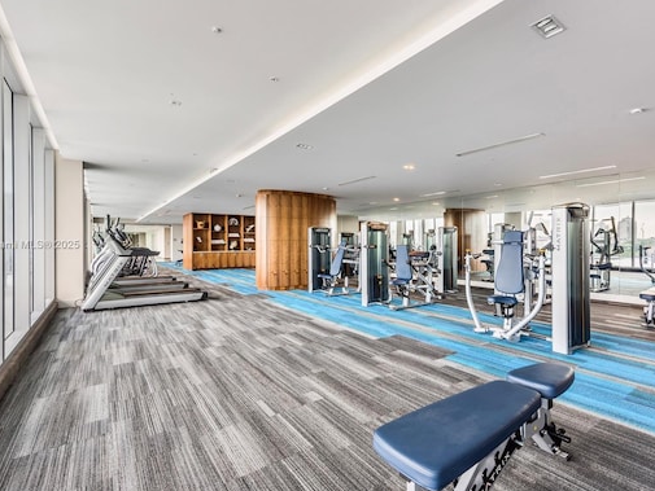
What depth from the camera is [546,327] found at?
5092 millimetres

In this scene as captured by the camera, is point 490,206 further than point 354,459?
Yes

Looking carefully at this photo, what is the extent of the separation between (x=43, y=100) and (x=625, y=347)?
789cm

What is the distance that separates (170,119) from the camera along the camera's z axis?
15.7 ft

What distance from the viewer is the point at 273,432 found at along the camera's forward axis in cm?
225

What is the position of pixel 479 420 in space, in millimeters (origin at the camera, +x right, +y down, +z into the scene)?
(621, 716, 1347)

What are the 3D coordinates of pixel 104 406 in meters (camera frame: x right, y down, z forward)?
(-1.78, 1.28, 2.63)

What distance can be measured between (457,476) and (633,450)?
179cm

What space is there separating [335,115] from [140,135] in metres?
3.46

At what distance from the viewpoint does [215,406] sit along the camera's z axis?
263cm

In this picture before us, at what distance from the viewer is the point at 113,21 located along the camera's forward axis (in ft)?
8.75

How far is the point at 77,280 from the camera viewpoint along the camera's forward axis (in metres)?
6.78

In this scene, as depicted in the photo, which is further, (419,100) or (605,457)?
(419,100)

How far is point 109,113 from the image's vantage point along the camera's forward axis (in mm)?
4551

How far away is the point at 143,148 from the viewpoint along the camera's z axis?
619cm

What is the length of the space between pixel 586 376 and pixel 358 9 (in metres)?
3.90

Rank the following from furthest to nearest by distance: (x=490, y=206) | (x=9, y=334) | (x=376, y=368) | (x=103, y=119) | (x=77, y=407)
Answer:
(x=490, y=206)
(x=103, y=119)
(x=9, y=334)
(x=376, y=368)
(x=77, y=407)

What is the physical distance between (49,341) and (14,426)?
2581 millimetres

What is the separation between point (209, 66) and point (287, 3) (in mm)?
1258

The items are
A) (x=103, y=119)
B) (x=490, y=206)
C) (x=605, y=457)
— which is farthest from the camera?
(x=490, y=206)

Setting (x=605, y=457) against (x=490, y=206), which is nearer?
(x=605, y=457)

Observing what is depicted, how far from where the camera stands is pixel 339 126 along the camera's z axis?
4495 mm

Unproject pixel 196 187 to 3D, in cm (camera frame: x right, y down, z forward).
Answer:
(-377, -168, 948)
